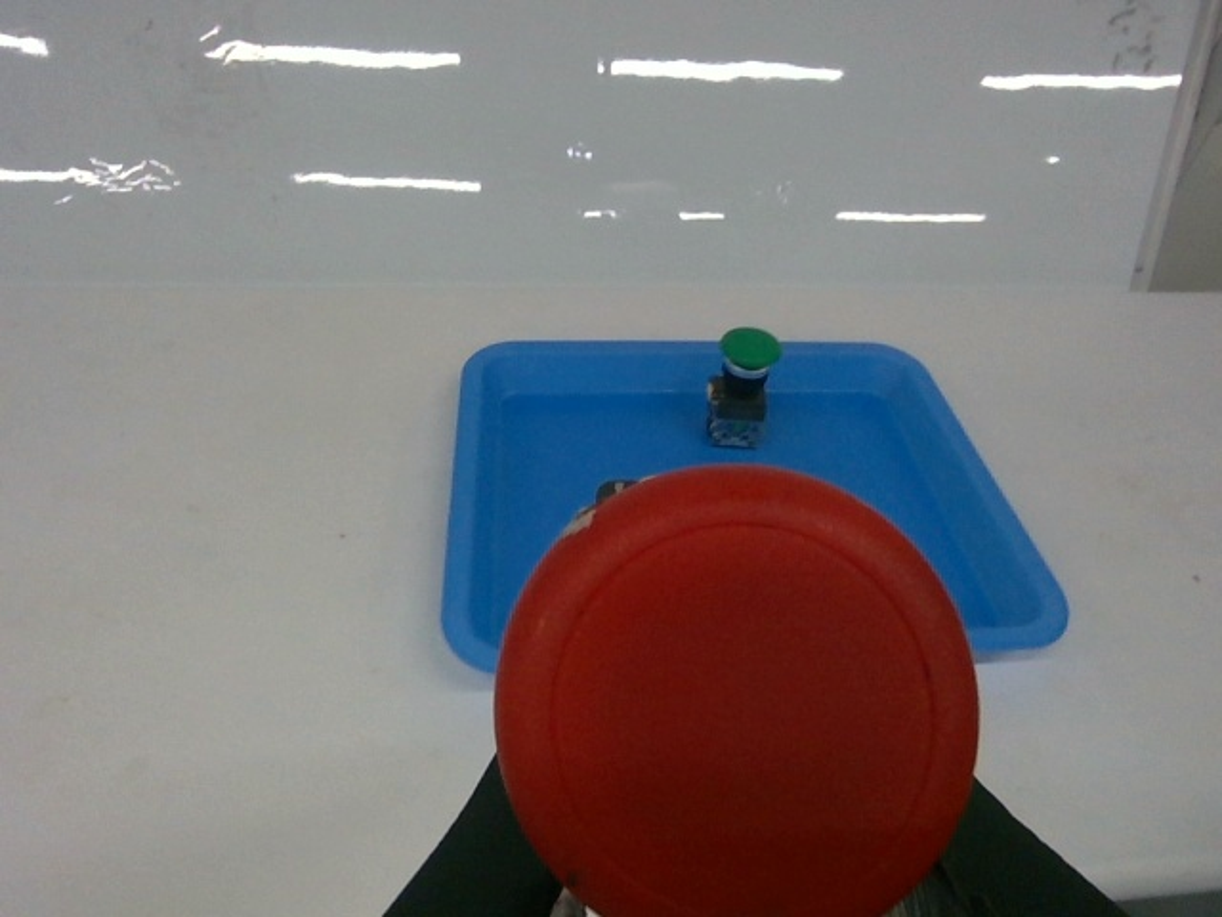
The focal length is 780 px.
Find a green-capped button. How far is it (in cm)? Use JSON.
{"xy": [749, 348], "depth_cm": 47.4}
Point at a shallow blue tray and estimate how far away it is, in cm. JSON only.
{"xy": [562, 419], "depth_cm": 52.4}
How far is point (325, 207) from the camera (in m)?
0.62
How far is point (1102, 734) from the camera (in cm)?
39.3
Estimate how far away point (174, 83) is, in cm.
56.9
